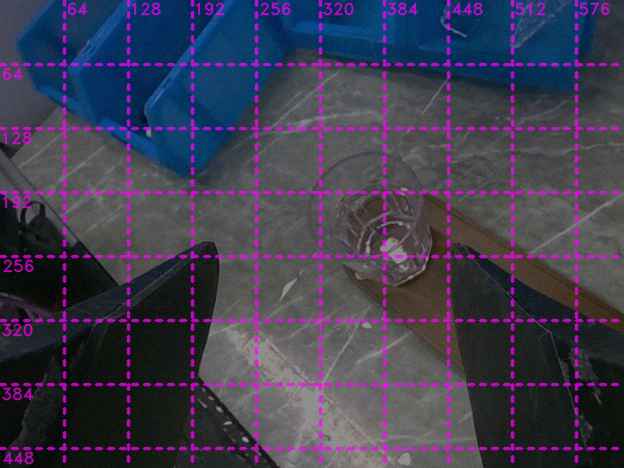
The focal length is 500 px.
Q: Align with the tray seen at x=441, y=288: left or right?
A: Right
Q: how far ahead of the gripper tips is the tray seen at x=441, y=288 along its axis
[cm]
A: Around 11.7 centimeters
